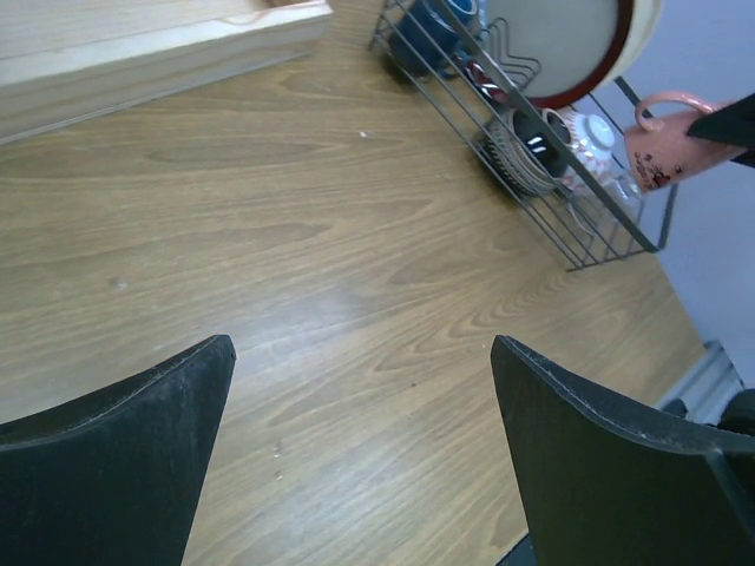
With the gripper as reference, the pink mug sits to the right.
The depth of the pink mug is 41.8 centimeters.
